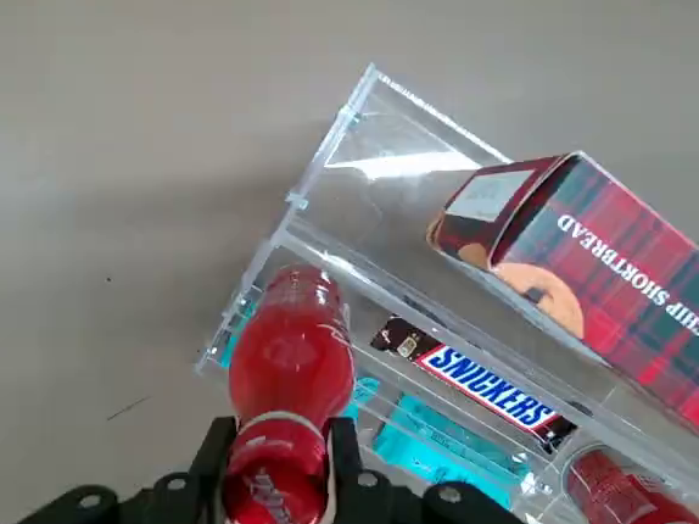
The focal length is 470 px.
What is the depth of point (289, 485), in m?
0.12
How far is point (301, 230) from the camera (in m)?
0.21
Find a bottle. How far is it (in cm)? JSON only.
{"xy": [291, 373], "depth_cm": 16.3}
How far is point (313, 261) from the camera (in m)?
0.21
